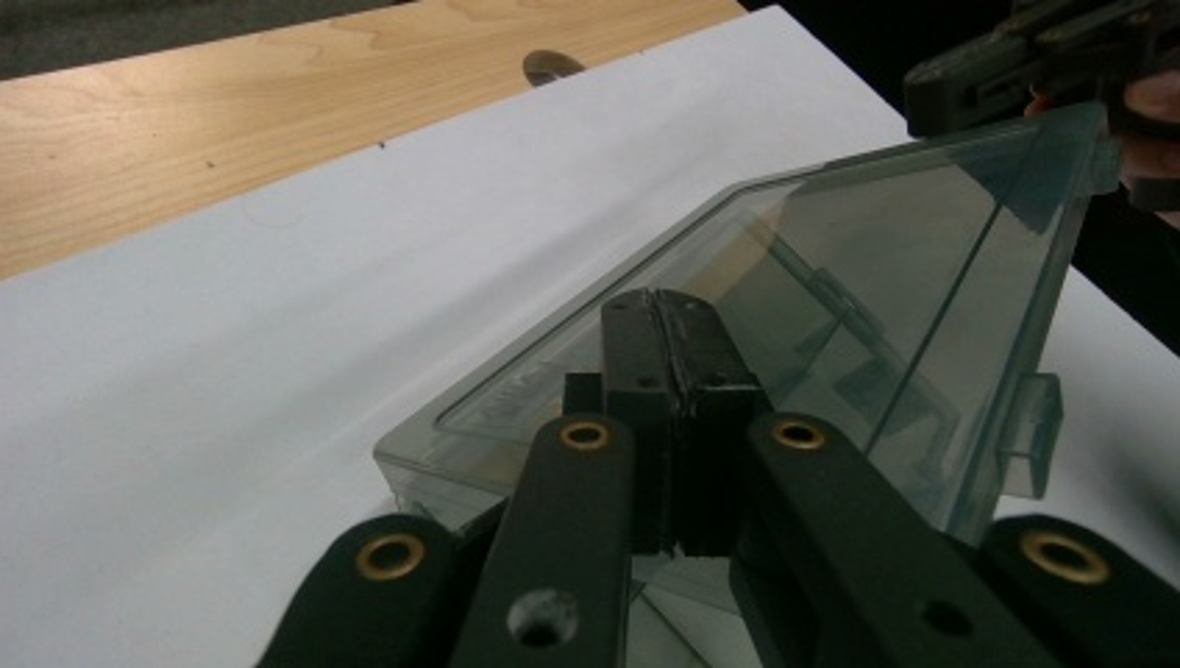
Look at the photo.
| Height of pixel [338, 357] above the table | 0 mm |
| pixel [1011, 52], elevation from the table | 139 mm |
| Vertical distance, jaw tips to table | 118 mm |
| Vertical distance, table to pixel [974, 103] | 123 mm |
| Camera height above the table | 203 mm |
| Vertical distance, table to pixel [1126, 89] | 145 mm |
